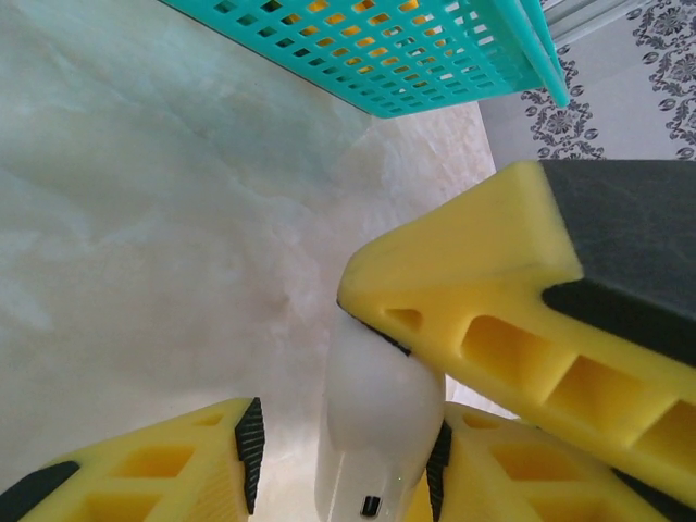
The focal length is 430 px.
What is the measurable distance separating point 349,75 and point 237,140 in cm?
7.7

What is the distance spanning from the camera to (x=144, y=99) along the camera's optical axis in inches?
5.68

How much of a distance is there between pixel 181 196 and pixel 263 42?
84 millimetres

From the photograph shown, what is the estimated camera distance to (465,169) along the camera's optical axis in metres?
0.41

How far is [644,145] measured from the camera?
484 millimetres

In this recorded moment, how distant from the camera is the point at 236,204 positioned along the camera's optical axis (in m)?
0.17

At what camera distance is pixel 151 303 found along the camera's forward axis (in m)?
0.13

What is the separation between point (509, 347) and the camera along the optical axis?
0.06 m

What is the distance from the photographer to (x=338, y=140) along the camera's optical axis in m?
0.24

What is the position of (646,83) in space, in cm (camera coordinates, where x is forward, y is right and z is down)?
(48.5, 35.1, -20.8)

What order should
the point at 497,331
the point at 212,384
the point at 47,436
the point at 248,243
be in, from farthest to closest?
the point at 248,243 → the point at 212,384 → the point at 47,436 → the point at 497,331

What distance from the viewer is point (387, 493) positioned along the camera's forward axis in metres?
0.08

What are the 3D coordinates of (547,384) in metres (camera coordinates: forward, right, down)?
(0.056, 0.027, 0.016)

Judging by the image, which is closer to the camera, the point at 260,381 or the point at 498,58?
the point at 260,381

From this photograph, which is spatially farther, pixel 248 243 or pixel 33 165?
pixel 248 243

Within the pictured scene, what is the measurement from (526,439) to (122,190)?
125 mm

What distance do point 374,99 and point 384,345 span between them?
8.08 inches

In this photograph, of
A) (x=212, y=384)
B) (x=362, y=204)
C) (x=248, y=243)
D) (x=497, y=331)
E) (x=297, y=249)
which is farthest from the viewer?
(x=362, y=204)

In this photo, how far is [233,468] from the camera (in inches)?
3.03

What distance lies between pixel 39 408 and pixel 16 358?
0.01 meters

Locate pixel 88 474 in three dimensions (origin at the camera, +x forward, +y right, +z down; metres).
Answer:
(0.062, -0.037, 0.031)

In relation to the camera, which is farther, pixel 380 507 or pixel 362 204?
pixel 362 204

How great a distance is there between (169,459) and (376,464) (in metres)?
0.04
